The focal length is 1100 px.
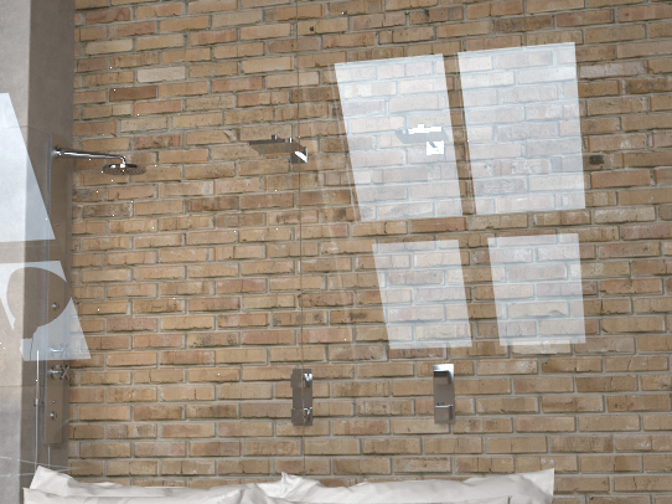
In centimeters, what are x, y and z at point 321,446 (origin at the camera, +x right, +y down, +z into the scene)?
(-5, 65, 373)

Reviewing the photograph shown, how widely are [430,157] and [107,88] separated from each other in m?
1.25

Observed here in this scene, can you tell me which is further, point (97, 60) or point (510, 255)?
point (97, 60)

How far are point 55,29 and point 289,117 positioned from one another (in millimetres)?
1007

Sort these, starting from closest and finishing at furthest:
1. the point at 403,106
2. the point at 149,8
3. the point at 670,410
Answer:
1. the point at 670,410
2. the point at 403,106
3. the point at 149,8

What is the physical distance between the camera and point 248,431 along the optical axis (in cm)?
380

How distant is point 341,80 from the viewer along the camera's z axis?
152 inches

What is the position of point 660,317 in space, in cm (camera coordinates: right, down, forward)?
(104, 21, 352)

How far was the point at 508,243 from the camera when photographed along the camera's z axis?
3.66m

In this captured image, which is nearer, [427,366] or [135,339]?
[427,366]

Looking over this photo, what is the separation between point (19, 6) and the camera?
4.21 metres

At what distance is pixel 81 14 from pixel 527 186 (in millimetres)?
1807

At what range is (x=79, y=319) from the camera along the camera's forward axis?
4.00m

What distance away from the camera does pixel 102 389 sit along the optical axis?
3.95m

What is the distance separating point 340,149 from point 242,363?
2.68 feet

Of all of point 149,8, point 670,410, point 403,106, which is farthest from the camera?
point 149,8

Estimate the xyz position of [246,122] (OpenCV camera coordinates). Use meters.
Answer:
(-0.32, -0.46, 3.93)

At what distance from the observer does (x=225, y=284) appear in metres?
3.88

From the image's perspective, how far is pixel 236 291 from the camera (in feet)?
12.7

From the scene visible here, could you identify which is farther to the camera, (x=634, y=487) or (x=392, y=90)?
(x=392, y=90)

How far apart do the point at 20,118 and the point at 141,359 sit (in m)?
1.04

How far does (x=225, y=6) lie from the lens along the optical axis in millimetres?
4006

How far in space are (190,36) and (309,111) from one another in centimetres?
55
